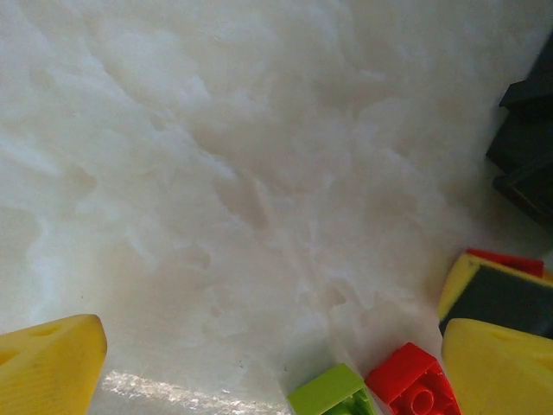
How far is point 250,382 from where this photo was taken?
154 mm

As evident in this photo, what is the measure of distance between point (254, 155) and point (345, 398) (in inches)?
4.34

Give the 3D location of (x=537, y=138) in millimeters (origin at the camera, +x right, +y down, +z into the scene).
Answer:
(129, -34, 162)

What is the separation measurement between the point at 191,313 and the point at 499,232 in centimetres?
17.5

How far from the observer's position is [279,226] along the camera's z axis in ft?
0.504

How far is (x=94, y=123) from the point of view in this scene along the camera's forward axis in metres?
0.129

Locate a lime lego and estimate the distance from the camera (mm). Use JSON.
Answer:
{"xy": [333, 393], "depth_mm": 146}

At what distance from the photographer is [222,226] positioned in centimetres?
14.6

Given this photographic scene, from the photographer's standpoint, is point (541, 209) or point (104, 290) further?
point (541, 209)

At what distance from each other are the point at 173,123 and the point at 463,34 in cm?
15.7

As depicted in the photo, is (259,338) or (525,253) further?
(525,253)

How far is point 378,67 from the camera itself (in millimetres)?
163

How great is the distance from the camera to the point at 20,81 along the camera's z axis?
12.1 cm

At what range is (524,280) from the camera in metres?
0.124

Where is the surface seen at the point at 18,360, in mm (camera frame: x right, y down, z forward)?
(-50, 30, 66)

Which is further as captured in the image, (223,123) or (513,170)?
(513,170)

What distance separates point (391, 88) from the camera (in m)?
0.166

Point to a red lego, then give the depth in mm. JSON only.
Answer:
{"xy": [415, 390], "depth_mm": 156}

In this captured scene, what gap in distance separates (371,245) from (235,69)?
0.104 metres
